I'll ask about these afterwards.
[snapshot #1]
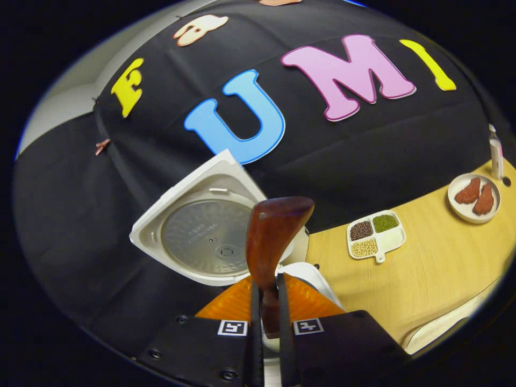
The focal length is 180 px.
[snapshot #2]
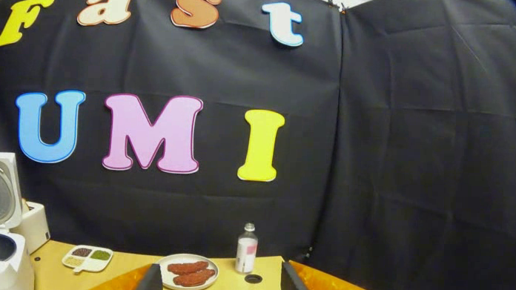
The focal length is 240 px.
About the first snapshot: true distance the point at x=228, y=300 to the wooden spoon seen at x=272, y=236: 59mm
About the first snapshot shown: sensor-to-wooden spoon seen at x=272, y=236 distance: 88mm
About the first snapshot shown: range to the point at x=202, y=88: 503mm
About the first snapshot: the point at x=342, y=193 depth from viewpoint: 551mm
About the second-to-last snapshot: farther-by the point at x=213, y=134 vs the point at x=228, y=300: 489mm
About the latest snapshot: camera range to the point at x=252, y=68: 901mm
